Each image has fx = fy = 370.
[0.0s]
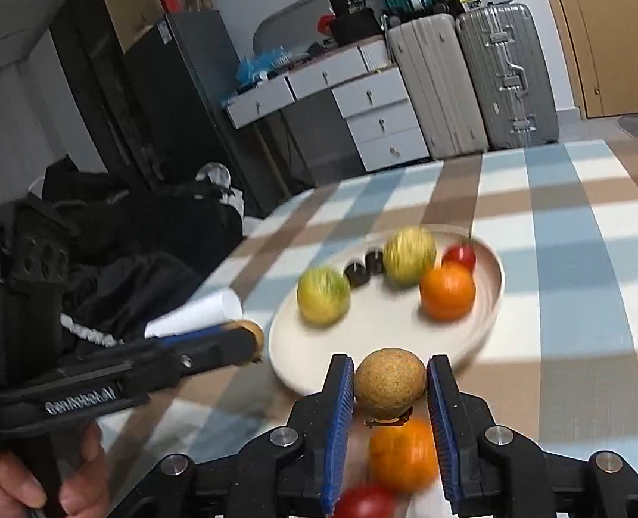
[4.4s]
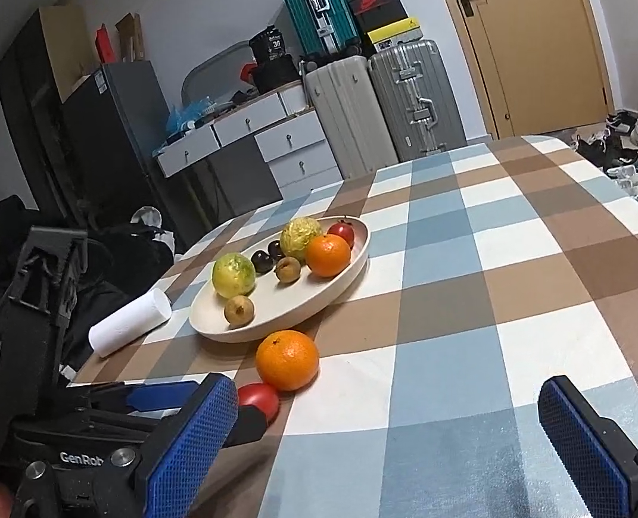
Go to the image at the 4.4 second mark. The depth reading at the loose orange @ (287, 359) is 8.6 in.
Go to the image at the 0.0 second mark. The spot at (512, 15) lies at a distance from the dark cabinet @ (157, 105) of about 81.4 in.
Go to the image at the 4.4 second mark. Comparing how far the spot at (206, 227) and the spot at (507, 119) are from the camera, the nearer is the spot at (507, 119).
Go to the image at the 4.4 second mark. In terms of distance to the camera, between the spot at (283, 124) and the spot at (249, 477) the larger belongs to the spot at (283, 124).
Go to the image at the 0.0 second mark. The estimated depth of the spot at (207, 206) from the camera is 35.1 in.
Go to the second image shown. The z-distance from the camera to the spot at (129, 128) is 75.6 in.
